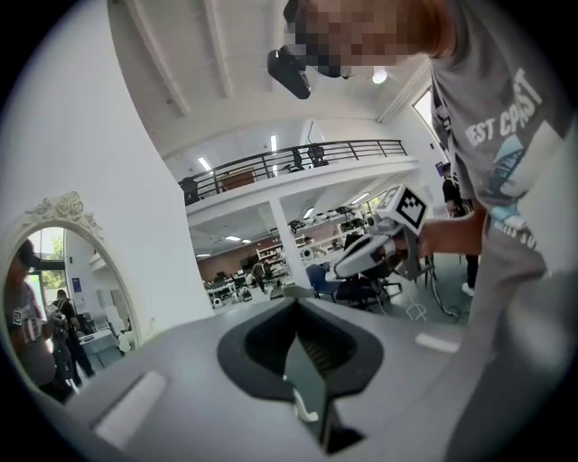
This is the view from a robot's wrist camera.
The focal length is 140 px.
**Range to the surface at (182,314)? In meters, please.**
0.583

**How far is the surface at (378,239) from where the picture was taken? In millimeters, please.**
203

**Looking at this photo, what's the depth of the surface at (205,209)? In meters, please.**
2.981

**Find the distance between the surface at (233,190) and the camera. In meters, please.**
2.999

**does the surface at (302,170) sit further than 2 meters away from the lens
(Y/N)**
Y

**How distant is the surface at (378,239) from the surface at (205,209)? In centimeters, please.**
360.1

